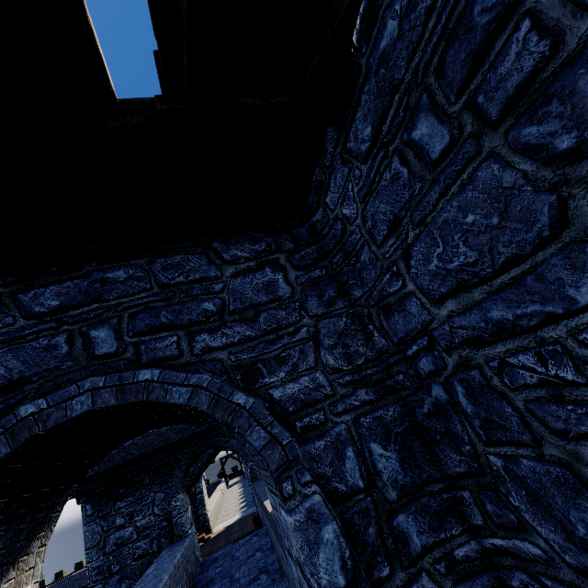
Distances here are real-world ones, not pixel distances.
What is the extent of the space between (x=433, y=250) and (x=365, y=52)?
1769 millimetres

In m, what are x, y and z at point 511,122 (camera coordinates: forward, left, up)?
(1.64, -1.21, 0.96)

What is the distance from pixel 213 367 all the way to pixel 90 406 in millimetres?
1105

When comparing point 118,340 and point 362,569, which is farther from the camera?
point 118,340

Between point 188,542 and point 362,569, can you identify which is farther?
point 188,542

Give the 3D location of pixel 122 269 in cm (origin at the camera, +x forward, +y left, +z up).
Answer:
(343, 200, 28)

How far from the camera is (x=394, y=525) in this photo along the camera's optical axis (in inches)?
105

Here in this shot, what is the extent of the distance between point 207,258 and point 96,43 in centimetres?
216

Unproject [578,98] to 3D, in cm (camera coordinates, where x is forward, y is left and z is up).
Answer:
(137, -132, 91)

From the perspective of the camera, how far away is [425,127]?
84.4 inches

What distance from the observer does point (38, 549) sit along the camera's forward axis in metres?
3.51

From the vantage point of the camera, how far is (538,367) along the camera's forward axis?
6.09ft

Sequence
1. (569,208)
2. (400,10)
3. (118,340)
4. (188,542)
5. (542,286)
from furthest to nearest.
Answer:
(188,542) → (118,340) → (400,10) → (542,286) → (569,208)

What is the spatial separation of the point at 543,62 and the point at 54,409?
13.5ft

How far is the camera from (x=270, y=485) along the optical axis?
323 cm

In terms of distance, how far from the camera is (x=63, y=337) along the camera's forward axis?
297 cm

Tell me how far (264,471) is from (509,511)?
229 cm

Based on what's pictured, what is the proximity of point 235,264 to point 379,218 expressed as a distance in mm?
1835

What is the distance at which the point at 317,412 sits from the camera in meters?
3.03

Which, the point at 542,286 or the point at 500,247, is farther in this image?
the point at 500,247

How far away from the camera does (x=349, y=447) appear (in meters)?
2.92

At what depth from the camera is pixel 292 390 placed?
310 cm

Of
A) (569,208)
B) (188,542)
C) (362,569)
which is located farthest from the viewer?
(188,542)
